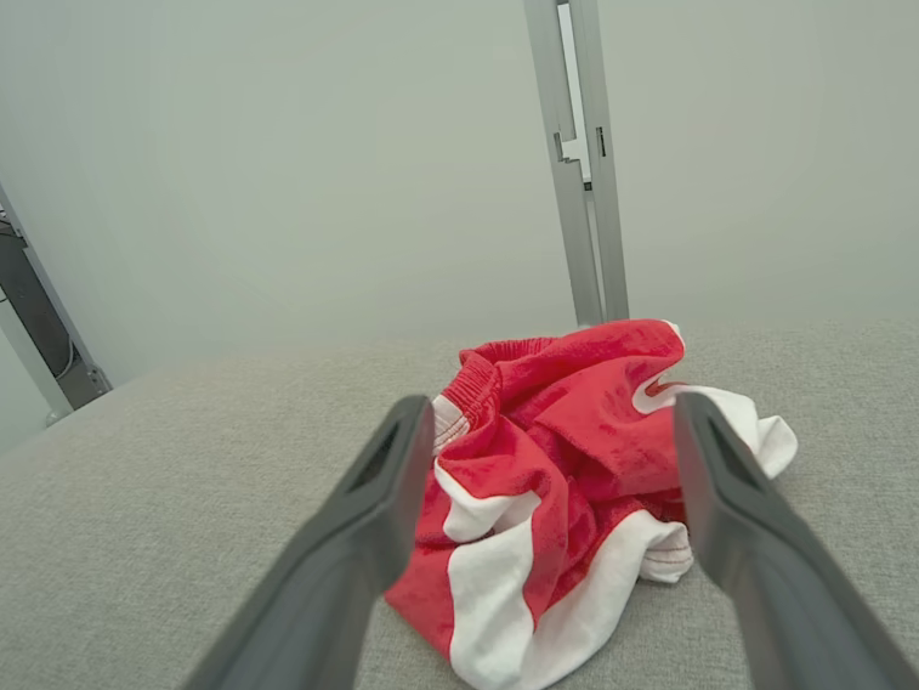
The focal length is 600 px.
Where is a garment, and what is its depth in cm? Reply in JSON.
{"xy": [550, 487], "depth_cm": 22.9}
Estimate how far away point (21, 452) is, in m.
0.538
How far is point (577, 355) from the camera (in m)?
0.294
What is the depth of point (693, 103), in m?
0.695
